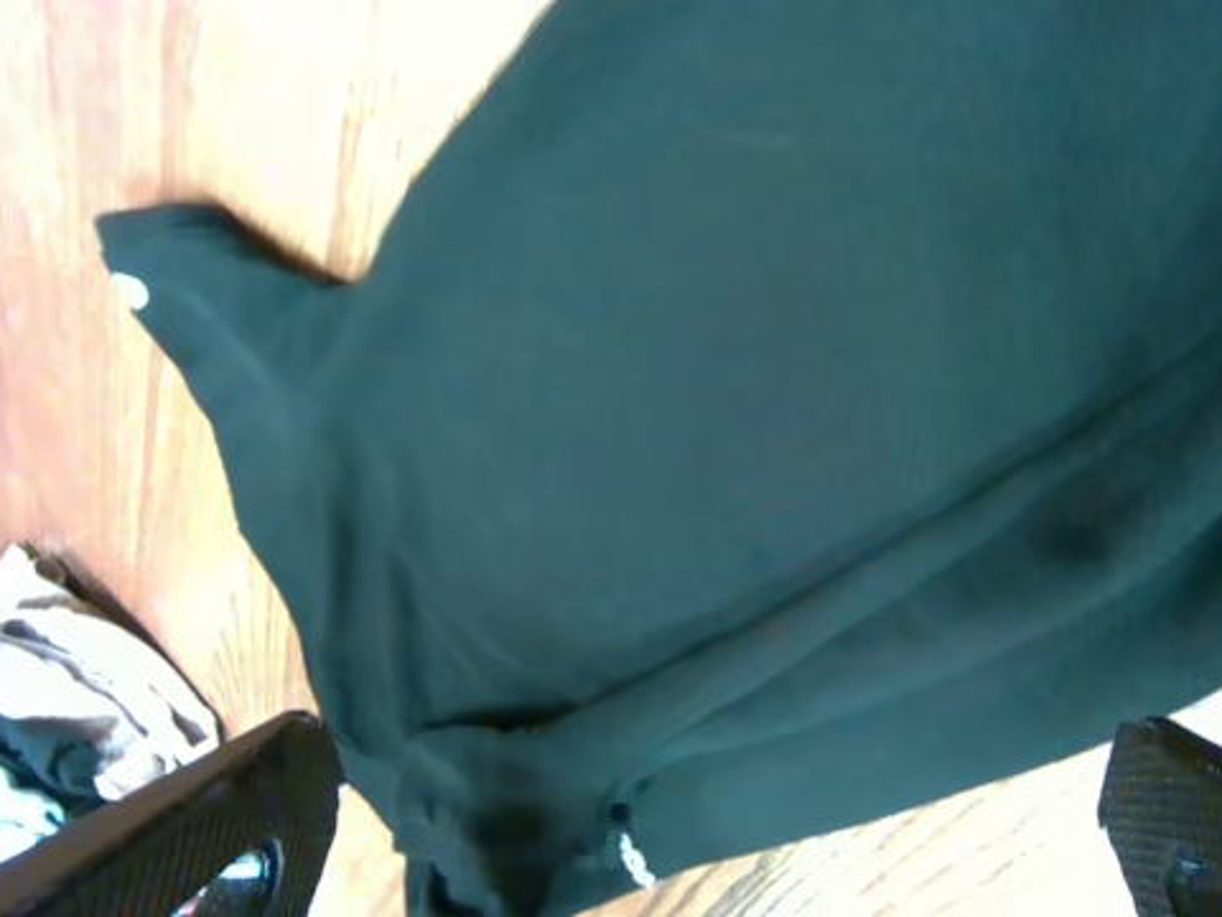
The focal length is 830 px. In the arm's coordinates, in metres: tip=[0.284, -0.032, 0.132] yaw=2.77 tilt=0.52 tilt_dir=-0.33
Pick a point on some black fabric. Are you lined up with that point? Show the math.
Black fabric: pixel (912, 393)
Where the gripper would land: (1005, 379)
Error right in the picture ≈ -0.022 m
Error up in the picture ≈ -0.009 m
Picture right, in the arm's axes = (cos(yaw), sin(yaw)) = (cos(2.77), sin(2.77)) = (-0.932, 0.363)
Picture up, in the arm's axes = (-sin(yaw), cos(yaw)) = (-0.363, -0.932)
Move = error right · picture right + error up · picture up = -0.022 · (-0.932, 0.363) + (-0.009) · (-0.363, -0.932) = (0.024, 0.000) m
Goal = tip + move = (0.284, -0.032) + (0.024, 0.000) = (0.308, -0.032) m
Length of the move = √(0.024² + 0.000²) = 0.024 m
Lined up (within 0.02 m)? 0.024 ≥ 0.02, so no
